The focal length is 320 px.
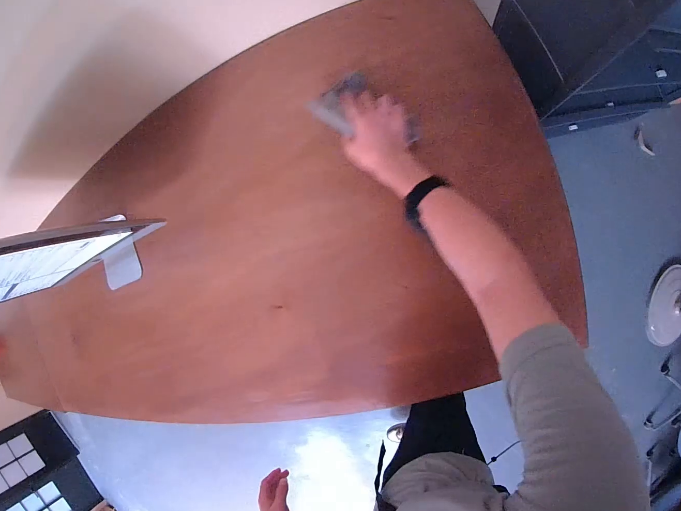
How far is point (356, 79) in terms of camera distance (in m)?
0.49

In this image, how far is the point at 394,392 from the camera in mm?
565

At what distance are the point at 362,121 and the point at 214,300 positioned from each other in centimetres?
47.1

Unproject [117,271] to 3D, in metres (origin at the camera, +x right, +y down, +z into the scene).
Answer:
(-0.608, 0.040, 0.711)

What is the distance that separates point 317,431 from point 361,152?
1402mm

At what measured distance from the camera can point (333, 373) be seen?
59.0cm

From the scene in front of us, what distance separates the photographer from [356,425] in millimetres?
1404

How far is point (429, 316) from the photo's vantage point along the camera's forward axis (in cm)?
53.8

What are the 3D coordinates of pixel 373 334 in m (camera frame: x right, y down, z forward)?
(0.061, 0.142, 0.560)

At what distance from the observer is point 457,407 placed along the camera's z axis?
0.71m

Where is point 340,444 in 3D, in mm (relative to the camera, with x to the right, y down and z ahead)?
(9, 977, 1436)

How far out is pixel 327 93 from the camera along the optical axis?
0.49m

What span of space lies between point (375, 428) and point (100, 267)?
138.2 cm

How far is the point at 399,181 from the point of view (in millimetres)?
443

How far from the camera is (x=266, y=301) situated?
1.999 feet

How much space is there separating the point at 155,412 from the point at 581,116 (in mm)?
2039

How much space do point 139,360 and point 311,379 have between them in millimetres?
592

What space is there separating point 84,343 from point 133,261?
62.5 centimetres
